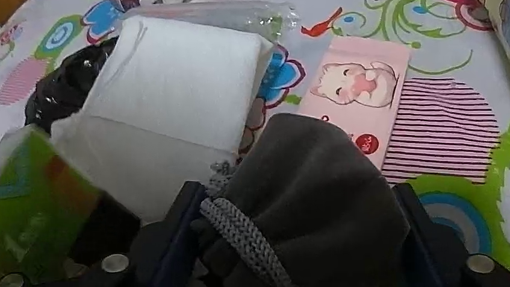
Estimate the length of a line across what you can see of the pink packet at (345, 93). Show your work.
True size ≈ 3.7 cm
Opposite edges: (312, 84), (397, 108)
Apparent size = √((397 - 312)² + (108 - 84)²) = 88 px
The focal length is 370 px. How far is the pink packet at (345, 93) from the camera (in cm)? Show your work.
Depth = focal length × true size / apparent size = 370 × 3.7 / 88 = 15.6 cm
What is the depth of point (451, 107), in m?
0.15
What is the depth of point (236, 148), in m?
0.13
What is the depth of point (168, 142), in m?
0.13
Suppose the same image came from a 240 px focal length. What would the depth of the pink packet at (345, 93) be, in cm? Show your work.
Depth = focal length × true size / apparent size = 240 × 3.7 / 88 = 10.1 cm
